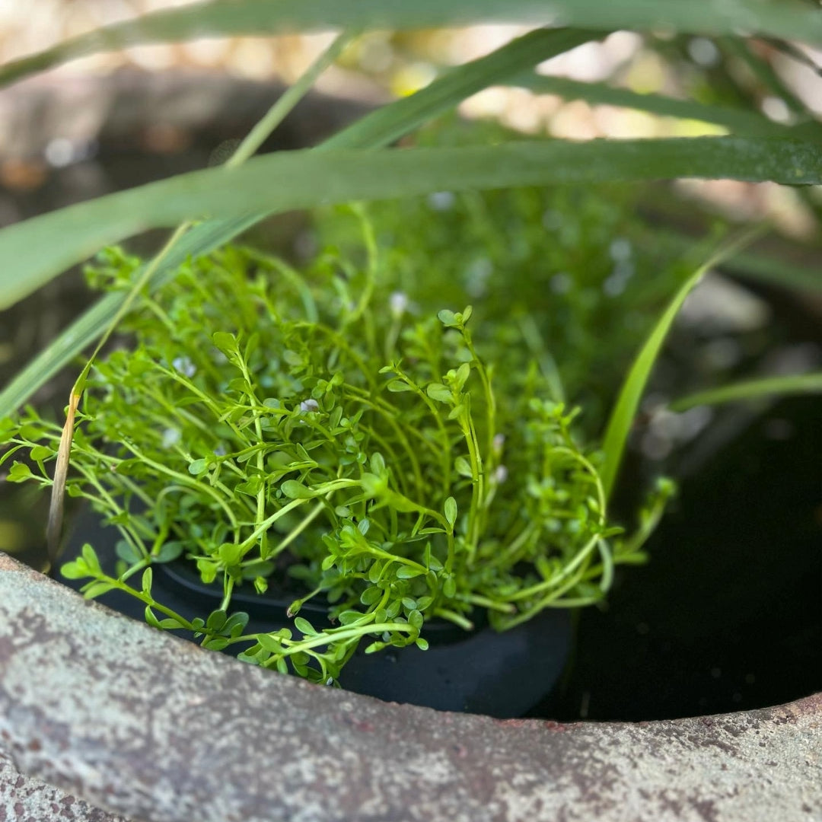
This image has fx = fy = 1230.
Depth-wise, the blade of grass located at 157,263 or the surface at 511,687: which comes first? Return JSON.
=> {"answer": "blade of grass located at 157,263"}
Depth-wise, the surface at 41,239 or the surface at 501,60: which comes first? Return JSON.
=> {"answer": "surface at 41,239"}
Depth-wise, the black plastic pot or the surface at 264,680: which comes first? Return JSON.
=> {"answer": "surface at 264,680"}
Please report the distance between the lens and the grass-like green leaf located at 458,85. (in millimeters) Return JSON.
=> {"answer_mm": 405}
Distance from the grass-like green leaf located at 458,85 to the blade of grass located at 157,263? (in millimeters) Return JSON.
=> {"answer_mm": 116}
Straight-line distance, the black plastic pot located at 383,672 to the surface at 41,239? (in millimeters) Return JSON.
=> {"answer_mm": 194}
